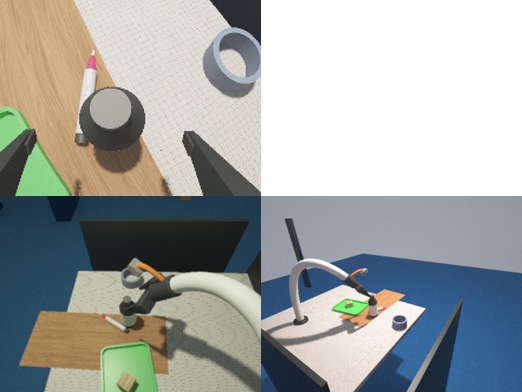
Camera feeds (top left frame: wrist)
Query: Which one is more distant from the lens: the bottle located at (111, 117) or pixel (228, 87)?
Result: Pixel (228, 87)
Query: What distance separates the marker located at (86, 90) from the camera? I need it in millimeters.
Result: 307 millimeters
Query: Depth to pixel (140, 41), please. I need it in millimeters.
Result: 352 millimeters
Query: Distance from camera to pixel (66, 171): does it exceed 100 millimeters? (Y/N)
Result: Y
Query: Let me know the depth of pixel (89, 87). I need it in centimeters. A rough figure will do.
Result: 31 centimeters
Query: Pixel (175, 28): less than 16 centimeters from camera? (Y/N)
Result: N
